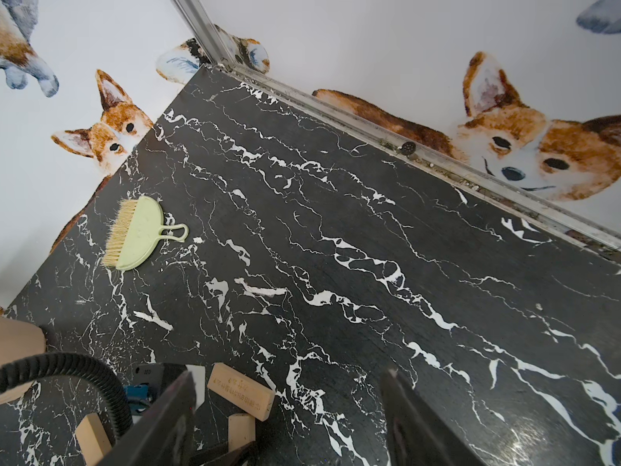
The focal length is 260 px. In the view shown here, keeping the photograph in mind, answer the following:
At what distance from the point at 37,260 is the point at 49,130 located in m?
0.254

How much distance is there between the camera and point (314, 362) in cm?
27.4

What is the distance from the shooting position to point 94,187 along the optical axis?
49.9 cm

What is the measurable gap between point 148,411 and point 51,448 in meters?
0.471

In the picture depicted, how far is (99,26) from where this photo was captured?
1.296 ft

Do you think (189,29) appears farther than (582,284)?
Yes

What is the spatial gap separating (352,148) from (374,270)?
0.493ft

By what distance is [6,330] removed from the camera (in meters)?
0.351

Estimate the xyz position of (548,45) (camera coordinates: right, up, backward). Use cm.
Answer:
(16.5, 12.2, -19.7)

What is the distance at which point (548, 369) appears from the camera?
224 mm

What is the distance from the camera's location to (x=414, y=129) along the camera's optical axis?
1.160ft

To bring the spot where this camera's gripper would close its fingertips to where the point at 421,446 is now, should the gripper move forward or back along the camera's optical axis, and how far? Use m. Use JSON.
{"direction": "back", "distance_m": 0.021}

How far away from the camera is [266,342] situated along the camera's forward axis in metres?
0.295

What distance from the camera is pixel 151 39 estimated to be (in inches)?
17.81

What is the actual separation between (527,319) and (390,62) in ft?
0.883

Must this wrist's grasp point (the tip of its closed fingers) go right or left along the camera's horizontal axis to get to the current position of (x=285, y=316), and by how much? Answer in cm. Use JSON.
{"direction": "left", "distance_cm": 2.3}

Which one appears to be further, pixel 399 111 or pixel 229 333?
pixel 399 111

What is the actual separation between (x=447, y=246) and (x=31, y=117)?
62.5 cm

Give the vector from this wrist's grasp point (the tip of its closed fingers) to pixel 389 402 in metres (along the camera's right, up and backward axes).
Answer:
(0.034, -0.003, 0.001)

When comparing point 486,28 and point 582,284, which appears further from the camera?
point 582,284

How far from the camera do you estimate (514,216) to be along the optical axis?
266mm

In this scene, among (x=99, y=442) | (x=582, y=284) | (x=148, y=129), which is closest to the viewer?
(x=582, y=284)

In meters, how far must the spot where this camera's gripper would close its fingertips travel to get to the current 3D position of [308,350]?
0.196

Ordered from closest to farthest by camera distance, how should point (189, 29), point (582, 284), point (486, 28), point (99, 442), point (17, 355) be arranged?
point (486, 28) → point (582, 284) → point (99, 442) → point (17, 355) → point (189, 29)

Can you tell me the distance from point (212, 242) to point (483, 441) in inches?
13.55

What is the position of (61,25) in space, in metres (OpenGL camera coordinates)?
(-0.374, 0.290, -0.364)

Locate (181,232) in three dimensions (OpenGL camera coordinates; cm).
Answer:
(-19.9, 0.1, -38.4)
